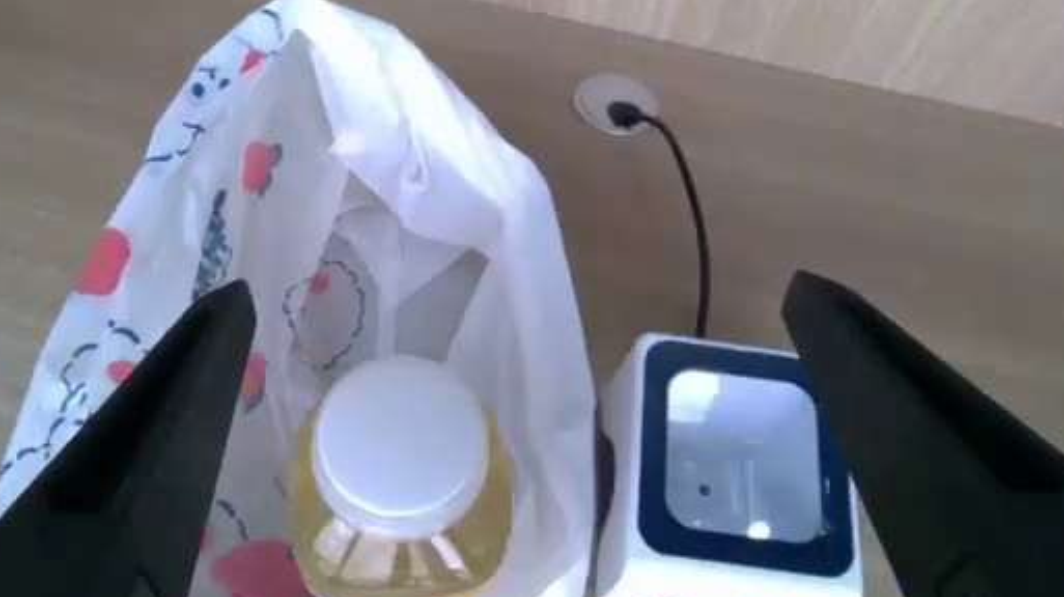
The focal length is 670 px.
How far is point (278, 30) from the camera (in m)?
0.303
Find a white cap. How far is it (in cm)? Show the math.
Position in the image: (403, 421)
Endpoints: (400, 357), (400, 537)
Apparent size = 537 - 357 = 180 px
True size ~ 4.0 cm
Depth = focal length * true size / apparent size = 670 * 4.0 / 180 = 14.9 cm
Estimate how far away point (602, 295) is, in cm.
39.2
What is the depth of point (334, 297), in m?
0.369
